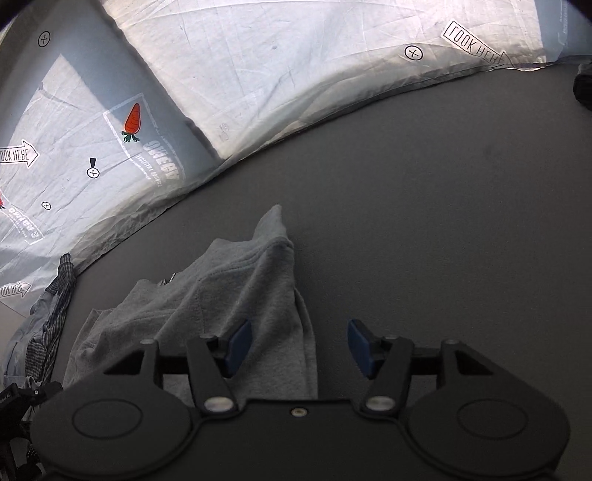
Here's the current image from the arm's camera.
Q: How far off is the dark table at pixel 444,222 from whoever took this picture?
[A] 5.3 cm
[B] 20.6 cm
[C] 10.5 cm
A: [B]
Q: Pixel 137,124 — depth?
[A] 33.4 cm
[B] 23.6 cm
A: [A]
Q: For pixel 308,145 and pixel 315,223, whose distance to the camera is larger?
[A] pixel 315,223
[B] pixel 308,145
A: [B]
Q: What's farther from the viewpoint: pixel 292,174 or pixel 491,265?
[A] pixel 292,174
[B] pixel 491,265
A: [A]
